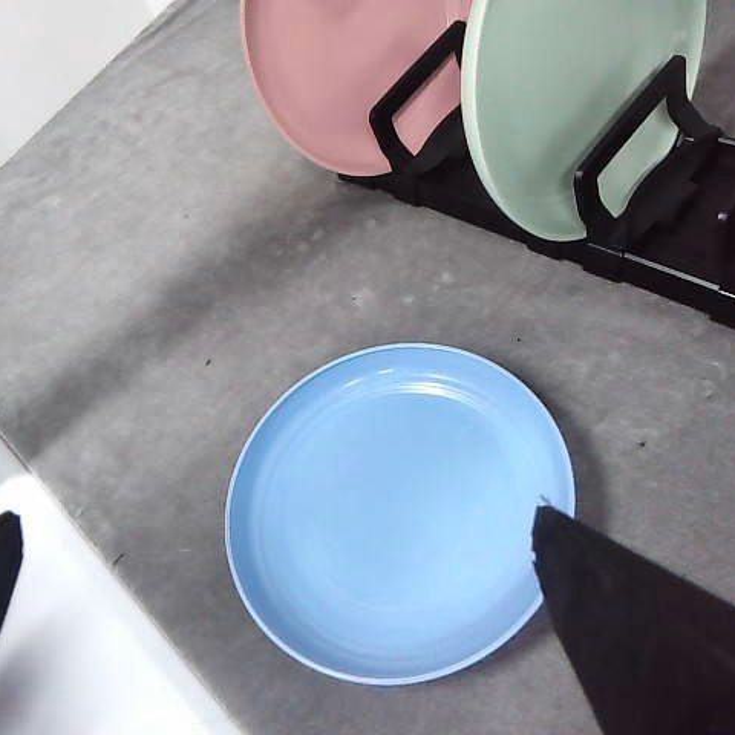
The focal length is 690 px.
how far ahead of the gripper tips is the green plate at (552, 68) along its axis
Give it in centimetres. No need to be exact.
approx. 31 centimetres

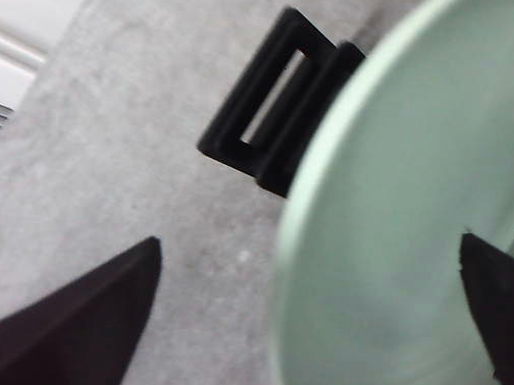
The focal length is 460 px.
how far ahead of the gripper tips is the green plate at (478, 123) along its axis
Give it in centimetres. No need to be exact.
approx. 5 centimetres

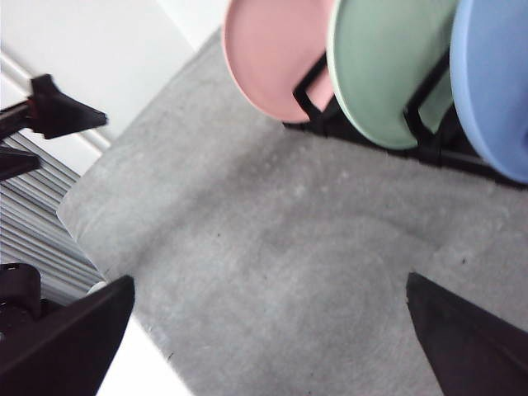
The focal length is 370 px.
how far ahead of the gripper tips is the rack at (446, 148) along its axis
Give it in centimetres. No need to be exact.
approx. 27 centimetres

